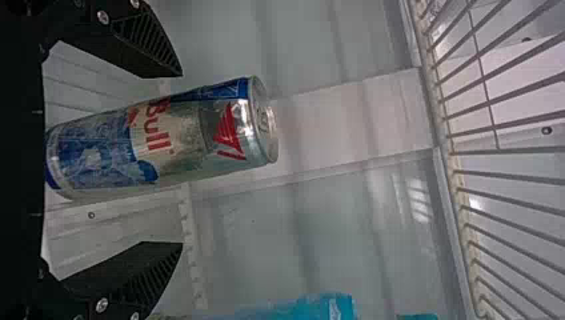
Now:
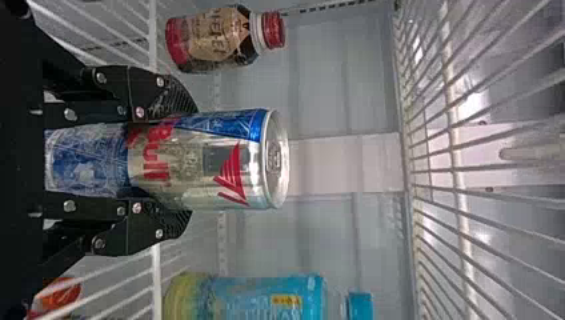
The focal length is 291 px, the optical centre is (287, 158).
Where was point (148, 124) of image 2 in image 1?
moved
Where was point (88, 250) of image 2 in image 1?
on the gripper
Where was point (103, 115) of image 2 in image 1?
moved
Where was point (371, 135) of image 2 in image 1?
[377, 77]
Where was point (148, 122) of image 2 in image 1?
moved
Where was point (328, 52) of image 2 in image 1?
out of view
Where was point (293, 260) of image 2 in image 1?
[293, 265]
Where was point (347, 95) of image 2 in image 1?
[336, 30]
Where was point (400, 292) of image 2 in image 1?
[444, 287]
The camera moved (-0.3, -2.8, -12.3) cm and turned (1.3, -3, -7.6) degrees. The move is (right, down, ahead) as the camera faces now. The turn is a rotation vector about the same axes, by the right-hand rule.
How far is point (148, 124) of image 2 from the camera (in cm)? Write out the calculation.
Same point in image 1: it moved, so can't triangulate
Depth by eye ≈ 14.3 cm
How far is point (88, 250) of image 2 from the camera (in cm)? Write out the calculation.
Same point in image 1: it moves with the camera, so can't triangulate
Depth by eye ≈ 11.2 cm
